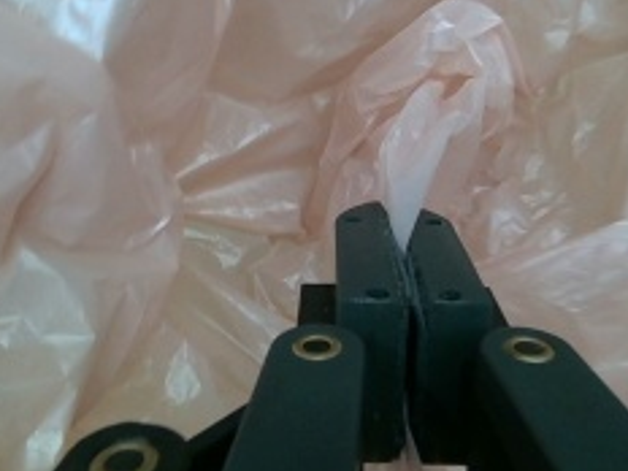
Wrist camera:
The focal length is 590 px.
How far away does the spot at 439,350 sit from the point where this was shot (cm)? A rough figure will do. 8 cm.
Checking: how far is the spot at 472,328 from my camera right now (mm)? 83 mm.
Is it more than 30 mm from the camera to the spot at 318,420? Yes.
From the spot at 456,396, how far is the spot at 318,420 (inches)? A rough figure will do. 1 in.
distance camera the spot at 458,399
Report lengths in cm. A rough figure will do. 8 cm.
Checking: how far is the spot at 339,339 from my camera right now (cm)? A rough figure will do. 8 cm.
